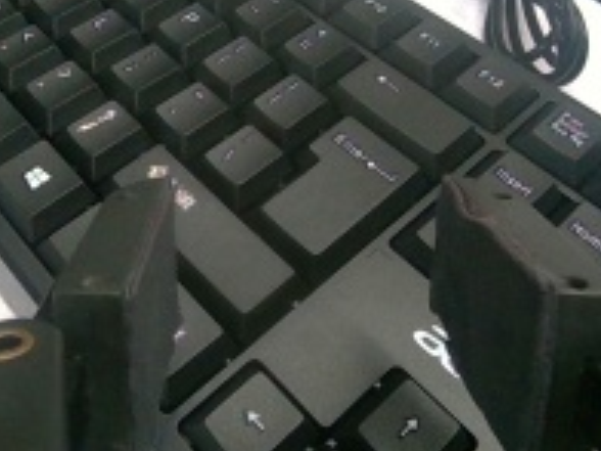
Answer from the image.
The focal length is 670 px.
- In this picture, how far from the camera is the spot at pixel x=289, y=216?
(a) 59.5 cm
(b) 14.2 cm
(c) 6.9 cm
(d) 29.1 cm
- (b) 14.2 cm
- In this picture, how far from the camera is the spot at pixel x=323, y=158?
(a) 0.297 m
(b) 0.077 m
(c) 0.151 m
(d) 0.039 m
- (c) 0.151 m
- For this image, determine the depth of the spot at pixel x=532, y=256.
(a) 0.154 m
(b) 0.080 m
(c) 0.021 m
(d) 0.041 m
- (b) 0.080 m
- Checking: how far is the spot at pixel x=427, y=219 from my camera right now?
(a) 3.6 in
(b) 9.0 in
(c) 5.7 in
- (c) 5.7 in
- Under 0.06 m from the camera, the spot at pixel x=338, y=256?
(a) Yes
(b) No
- (b) No
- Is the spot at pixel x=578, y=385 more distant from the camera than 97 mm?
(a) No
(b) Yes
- (a) No
